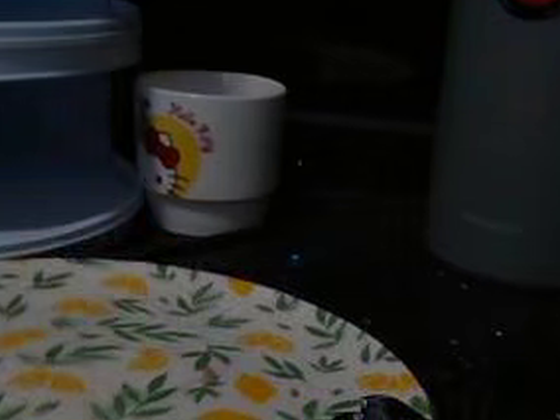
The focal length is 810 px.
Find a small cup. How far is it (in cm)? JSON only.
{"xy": [210, 127], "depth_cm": 42.3}
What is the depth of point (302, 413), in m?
0.24
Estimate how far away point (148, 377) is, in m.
0.26
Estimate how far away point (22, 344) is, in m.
0.28
